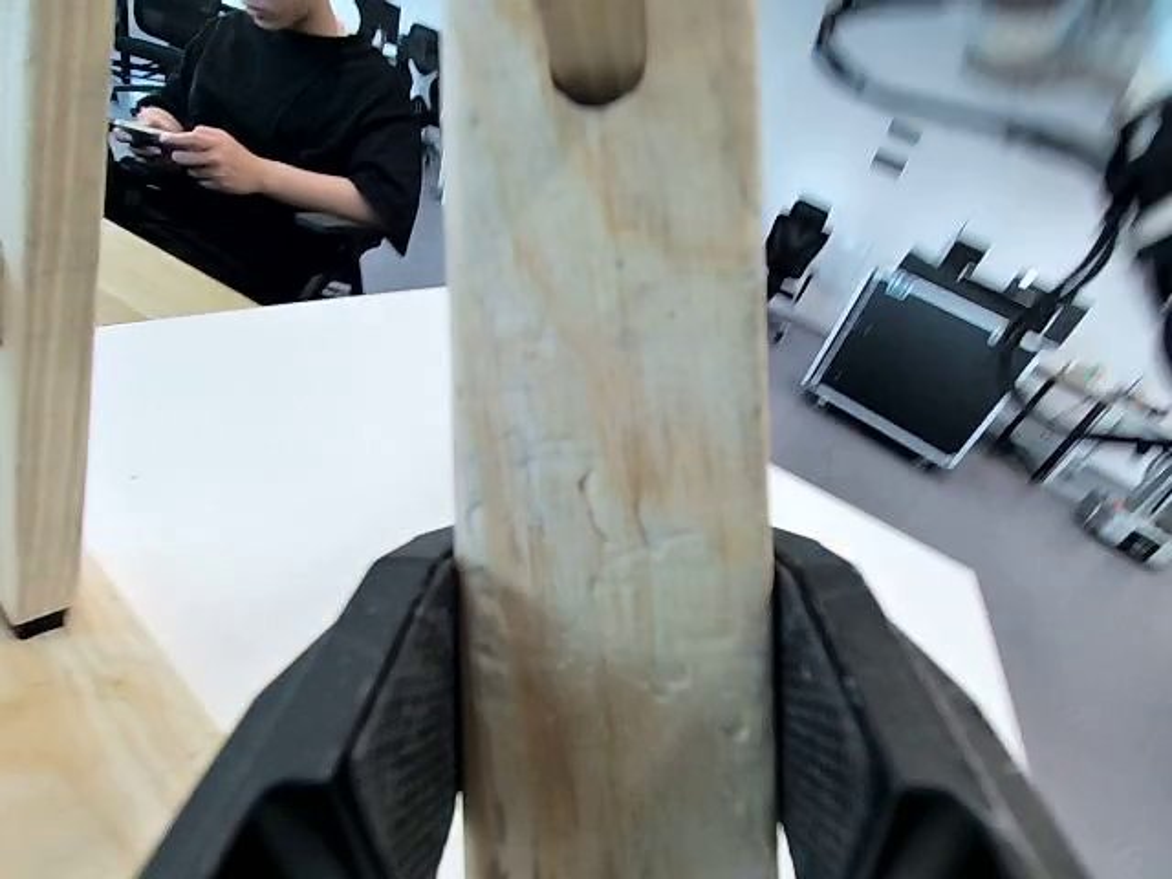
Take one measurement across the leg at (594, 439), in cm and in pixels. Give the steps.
Real size ≈ 4.0 cm
Edges: (455, 444), (766, 434)
Size in pixels = √((766 - 455)² + (444 - 434)²) = 311 px
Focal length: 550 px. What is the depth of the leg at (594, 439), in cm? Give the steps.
Depth = focal length · real size / size in pixels = 550 · 4.0 / 311 = 7.1 cm
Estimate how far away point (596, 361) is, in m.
0.070
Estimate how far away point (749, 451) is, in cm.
7.0
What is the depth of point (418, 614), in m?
0.066
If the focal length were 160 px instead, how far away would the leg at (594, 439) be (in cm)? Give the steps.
Depth = focal length · real size / size in pixels = 160 · 4.0 / 311 = 2.1 cm
